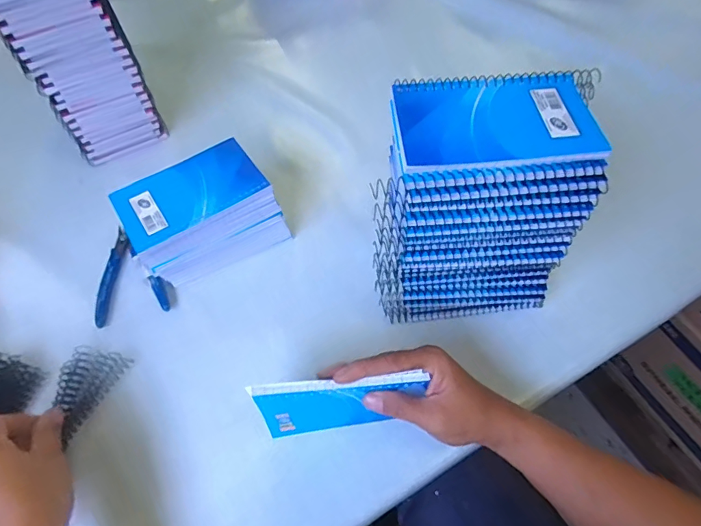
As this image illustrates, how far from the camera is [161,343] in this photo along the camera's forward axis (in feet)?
1.412

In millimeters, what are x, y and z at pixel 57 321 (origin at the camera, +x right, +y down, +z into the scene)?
(-288, 57, 439)

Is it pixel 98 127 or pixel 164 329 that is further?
pixel 98 127

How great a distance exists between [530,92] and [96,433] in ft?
1.461

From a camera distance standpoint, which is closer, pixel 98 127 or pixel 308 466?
pixel 308 466

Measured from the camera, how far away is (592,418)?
1.129 metres

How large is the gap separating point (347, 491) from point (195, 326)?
0.688 ft

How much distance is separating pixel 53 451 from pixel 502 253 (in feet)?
1.210

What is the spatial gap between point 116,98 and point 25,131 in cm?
22.0

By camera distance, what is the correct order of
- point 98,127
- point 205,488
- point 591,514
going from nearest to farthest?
point 591,514 → point 205,488 → point 98,127

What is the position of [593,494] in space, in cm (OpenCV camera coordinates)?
(17.3, 16.5, 31.9)

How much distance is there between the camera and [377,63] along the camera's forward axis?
2.250 feet

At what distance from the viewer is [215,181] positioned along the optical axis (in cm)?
42.6

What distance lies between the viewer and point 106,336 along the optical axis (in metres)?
0.431

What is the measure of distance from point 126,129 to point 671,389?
1059 millimetres

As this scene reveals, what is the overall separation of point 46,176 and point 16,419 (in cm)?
33.4

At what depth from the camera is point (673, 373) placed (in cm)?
86.7

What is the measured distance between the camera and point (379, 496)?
0.366 meters

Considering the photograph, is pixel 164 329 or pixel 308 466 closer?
pixel 308 466

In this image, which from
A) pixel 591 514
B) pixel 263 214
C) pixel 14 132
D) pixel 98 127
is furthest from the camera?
pixel 14 132

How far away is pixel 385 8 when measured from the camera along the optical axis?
730mm

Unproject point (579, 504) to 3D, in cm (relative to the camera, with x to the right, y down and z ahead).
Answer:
(16.6, 17.5, 32.5)

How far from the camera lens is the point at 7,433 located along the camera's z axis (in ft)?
1.084
